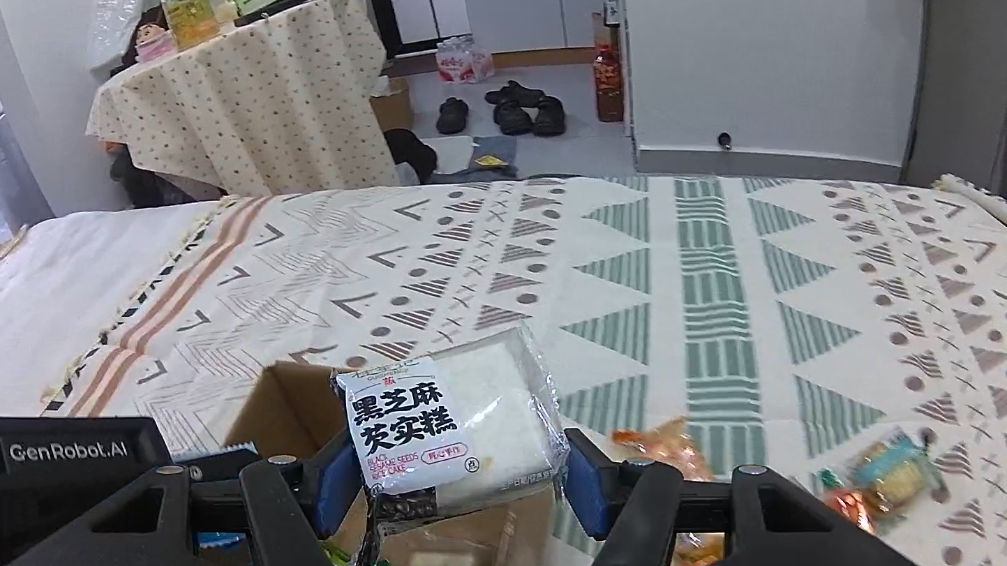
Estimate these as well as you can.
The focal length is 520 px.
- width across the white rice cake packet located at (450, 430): 4.9 cm.
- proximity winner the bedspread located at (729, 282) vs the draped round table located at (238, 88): The bedspread.
